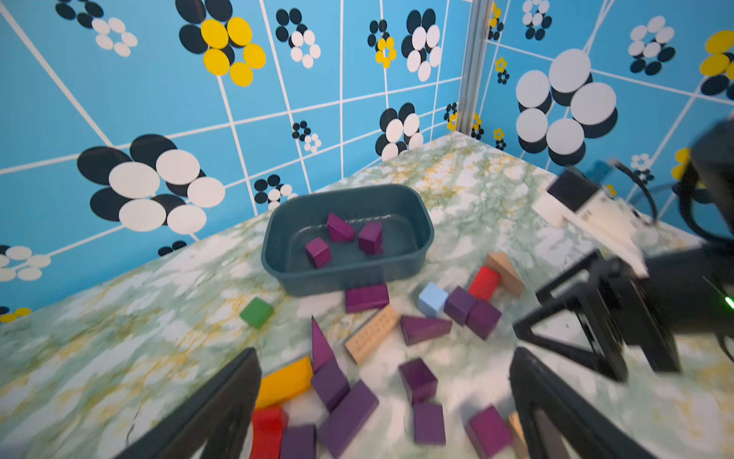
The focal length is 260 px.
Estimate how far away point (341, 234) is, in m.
0.440
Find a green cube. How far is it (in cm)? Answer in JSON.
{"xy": [256, 313], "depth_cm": 34.4}
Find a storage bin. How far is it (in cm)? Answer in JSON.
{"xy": [337, 279], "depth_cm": 35.0}
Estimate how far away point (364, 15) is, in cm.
48.2
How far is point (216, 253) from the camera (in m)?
0.444
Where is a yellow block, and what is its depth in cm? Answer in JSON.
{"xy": [283, 381], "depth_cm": 28.5}
